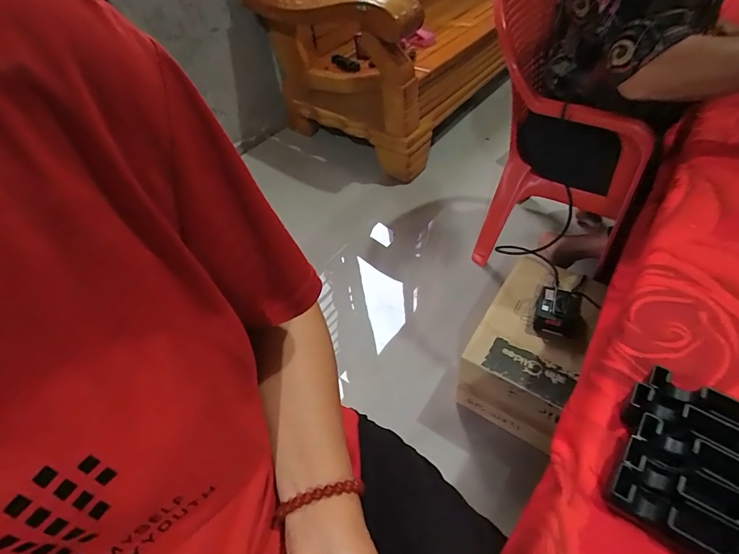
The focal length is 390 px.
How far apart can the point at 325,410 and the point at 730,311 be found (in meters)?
0.431

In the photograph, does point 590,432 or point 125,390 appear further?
point 590,432

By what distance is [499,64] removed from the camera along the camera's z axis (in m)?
2.462

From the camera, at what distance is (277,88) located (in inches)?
57.81

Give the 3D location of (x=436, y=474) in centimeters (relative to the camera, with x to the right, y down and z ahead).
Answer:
(7.4, 21.8, 42.7)

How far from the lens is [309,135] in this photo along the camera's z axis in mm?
1663

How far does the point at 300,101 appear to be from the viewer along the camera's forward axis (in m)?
1.469

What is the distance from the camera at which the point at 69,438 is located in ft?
0.556

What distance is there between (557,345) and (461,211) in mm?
765

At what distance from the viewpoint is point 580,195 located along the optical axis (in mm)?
871

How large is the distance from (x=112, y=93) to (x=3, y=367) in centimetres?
11.6

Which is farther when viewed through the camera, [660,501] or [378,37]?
[378,37]

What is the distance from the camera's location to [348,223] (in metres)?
1.713

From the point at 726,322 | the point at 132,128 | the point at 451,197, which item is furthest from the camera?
the point at 451,197

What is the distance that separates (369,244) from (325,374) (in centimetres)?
147.1

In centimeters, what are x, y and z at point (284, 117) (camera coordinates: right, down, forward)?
(-35.1, -65.9, 160.1)

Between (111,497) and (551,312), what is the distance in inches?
29.31

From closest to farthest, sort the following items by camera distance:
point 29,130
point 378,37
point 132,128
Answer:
point 29,130 < point 132,128 < point 378,37

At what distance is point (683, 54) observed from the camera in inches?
21.87

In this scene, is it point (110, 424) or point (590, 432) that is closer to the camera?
point (110, 424)

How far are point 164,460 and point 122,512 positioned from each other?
0.028 metres

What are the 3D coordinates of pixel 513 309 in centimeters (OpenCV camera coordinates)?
(30.4, 6.9, 81.5)

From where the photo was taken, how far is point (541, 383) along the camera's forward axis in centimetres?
71.0
